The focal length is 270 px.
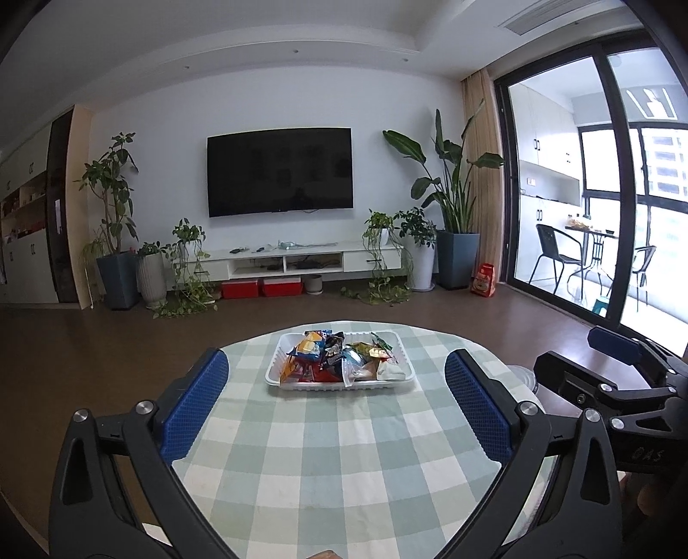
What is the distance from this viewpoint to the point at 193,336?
1725 mm

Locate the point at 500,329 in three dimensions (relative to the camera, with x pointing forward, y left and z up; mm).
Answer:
(1697, -1233, -407)

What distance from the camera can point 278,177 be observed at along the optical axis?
7.128 feet

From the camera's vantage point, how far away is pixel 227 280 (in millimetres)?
2401

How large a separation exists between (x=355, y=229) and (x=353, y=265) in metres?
0.33

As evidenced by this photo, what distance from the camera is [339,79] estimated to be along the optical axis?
6.733 feet

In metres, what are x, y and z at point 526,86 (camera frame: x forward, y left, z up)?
(2.038, -2.405, 2.398)

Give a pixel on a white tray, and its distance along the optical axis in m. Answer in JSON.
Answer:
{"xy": [404, 356], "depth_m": 0.534}

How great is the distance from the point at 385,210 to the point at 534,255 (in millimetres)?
1917

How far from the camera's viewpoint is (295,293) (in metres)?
2.54

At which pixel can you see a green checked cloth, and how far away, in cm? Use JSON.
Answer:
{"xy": [327, 452], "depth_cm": 34.3}

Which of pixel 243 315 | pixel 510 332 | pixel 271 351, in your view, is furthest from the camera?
pixel 243 315

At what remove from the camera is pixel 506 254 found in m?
2.65

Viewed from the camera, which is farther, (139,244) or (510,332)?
(139,244)

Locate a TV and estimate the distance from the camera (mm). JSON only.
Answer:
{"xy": [280, 172], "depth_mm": 2163}

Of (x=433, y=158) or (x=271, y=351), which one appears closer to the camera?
(x=271, y=351)

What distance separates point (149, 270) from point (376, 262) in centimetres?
212.9

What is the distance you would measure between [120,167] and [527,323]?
12.834ft

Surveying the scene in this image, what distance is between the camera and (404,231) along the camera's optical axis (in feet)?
8.06

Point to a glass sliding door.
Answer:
(602, 215)

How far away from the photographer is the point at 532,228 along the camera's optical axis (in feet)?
8.10

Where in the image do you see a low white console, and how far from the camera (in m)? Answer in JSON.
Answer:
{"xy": [297, 258], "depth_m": 2.610}
